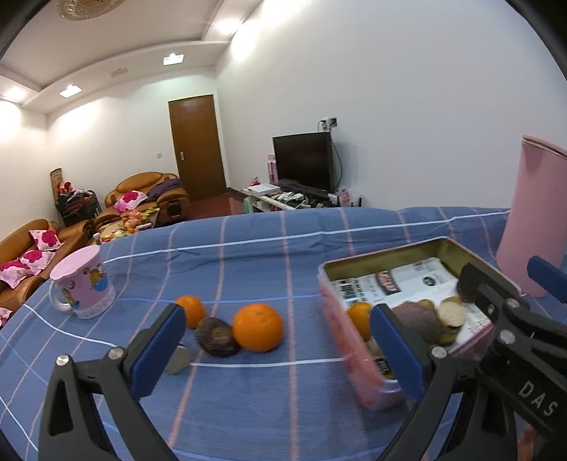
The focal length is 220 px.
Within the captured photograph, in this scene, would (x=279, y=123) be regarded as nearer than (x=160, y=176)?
Yes

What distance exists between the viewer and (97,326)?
0.20 metres

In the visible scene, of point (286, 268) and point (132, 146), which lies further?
point (132, 146)

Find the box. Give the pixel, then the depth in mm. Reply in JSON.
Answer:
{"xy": [350, 361], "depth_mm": 146}

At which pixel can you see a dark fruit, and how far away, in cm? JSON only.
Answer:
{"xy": [217, 336], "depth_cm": 17.9}

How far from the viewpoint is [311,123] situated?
5.690ft

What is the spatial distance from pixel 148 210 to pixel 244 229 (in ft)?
7.24

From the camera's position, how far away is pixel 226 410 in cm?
12.6

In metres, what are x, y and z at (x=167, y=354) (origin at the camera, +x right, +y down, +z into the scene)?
(-0.050, 0.053, 0.075)

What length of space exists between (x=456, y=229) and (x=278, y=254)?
292mm

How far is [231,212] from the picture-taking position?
3.27m

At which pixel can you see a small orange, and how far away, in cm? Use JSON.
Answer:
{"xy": [360, 317], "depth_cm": 16.7}

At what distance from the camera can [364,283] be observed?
0.817 ft

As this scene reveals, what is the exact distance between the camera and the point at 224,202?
382.6 cm

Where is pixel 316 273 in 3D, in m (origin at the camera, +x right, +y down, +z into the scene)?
(0.042, 0.055, 0.281)

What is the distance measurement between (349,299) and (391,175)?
4.023ft

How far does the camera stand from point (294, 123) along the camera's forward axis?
1950mm

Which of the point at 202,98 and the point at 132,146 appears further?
the point at 202,98

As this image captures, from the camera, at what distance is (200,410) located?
123 mm

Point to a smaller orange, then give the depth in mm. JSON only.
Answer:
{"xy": [191, 309], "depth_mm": 211}

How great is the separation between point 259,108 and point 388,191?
196.8 cm

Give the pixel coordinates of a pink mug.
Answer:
[84,285]
